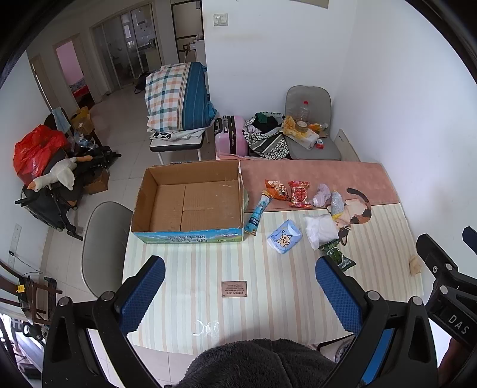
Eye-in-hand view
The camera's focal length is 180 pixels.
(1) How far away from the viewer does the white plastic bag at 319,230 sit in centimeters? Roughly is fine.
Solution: 52cm
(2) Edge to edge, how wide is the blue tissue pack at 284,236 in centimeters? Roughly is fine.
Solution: 10cm
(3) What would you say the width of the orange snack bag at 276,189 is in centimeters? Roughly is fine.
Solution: 8cm
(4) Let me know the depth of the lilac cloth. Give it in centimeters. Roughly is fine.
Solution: 60cm
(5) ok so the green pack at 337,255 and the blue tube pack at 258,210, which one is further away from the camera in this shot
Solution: the blue tube pack
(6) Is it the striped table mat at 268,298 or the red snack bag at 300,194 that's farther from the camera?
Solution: the red snack bag
